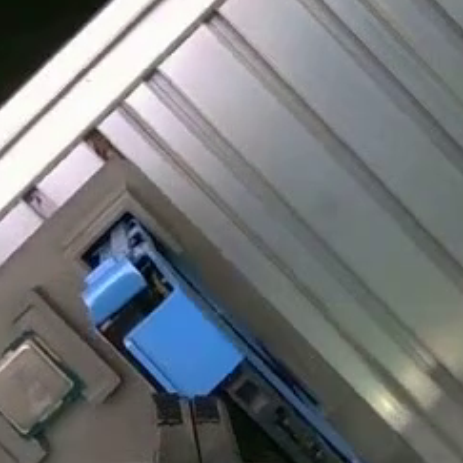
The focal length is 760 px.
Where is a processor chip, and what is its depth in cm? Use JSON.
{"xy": [23, 385], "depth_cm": 33.5}
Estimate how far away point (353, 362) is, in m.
0.362
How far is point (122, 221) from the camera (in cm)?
31.3
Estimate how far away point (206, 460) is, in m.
0.129
